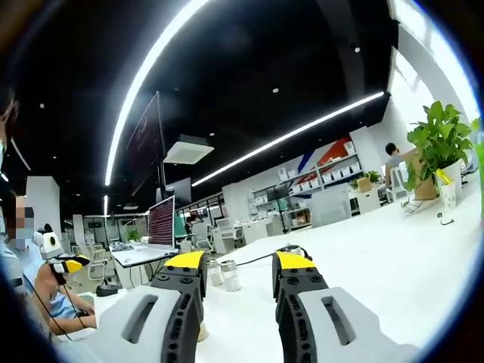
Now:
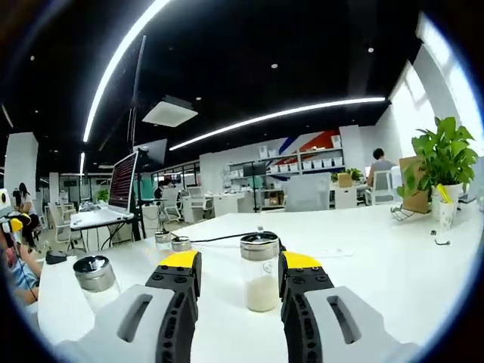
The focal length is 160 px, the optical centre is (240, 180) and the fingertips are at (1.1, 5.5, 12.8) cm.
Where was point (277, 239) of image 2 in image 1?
[298, 248]
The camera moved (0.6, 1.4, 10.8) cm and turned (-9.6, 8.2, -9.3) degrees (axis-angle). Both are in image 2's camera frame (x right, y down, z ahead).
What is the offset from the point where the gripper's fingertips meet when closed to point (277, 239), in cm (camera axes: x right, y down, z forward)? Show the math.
In image 1: (298, 248)
Lens distortion: too large to triangulate
Estimated depth ≈ 20.1 cm
Right of the camera ≈ 4.9 cm
Down from the camera ≈ 7.9 cm
Offset = (right, down, depth) - fingertips = (4.9, 7.9, 20.1) - (1.1, 5.5, 12.8) = (3.8, 2.4, 7.3) cm
Would closing now pinch that exact spot? no
